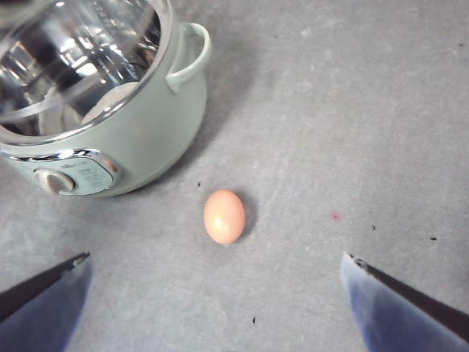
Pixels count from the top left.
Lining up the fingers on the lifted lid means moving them 0.196 m left and 0.065 m up.
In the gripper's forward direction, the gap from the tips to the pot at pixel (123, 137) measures 0.231 m.
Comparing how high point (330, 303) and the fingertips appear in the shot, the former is lower.
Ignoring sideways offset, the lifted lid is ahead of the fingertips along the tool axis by 0.369 m.
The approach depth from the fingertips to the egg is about 0.218 m.
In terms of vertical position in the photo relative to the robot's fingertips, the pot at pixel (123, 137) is further up.
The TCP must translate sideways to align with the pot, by 0.098 m left.
